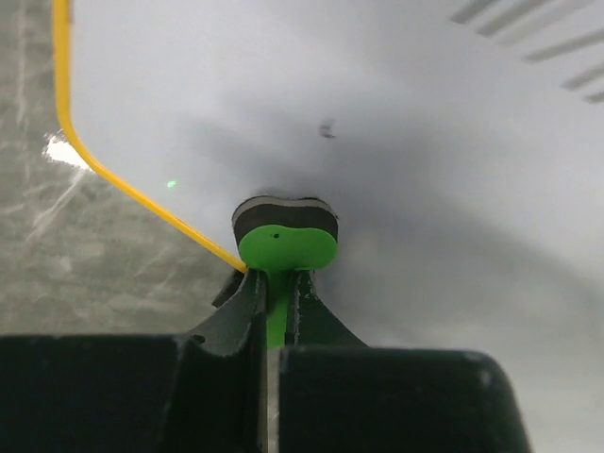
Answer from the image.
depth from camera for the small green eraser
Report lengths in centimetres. around 13.1 cm
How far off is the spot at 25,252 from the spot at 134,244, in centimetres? around 5.4 cm
